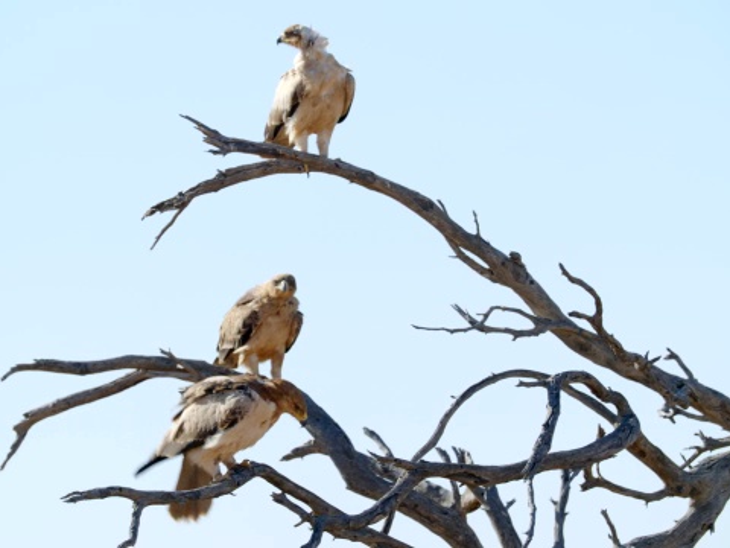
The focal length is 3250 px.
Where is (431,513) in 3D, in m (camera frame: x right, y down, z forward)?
(0.42, 1.52, 20.57)

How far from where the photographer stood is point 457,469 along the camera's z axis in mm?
15770

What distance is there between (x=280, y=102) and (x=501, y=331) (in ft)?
19.6

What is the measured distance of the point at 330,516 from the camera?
15.1m

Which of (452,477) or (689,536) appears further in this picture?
(689,536)

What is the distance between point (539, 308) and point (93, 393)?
9.81 feet

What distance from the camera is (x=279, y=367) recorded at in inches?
925

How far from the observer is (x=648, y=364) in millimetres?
20017

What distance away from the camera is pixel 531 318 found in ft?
62.3

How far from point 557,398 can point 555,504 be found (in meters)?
2.29

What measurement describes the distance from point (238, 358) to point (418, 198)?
3.06 m

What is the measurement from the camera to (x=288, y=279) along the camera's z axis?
2320 cm

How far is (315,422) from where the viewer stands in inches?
849

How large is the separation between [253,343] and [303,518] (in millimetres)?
8029

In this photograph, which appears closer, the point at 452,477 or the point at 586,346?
the point at 452,477

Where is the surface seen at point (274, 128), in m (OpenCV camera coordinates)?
(-0.68, -1.09, 24.29)

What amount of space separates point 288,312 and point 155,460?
5.47m

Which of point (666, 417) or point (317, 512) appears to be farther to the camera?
point (666, 417)

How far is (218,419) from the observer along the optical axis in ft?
58.4

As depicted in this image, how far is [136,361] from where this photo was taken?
21206mm

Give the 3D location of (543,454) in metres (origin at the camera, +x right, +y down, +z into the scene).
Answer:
(0.88, 0.88, 15.93)
